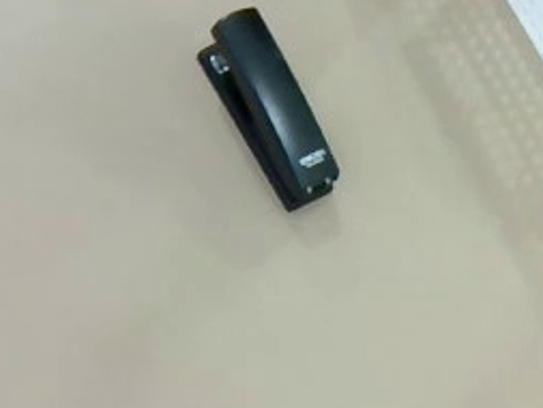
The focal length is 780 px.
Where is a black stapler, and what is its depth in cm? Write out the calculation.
Position in the image: (247, 69)
Edge pixels: (220, 19), (317, 198)
Span in pixels = √((317 − 220)² + (198 − 19)²) = 204 px
Actual span ≈ 11.9 cm
Distance = focal length × actual span / span in pixels = 780 × 11.9 / 204 = 45.5 cm
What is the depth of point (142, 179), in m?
0.458
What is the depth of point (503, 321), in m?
0.474
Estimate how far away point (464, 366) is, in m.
0.461
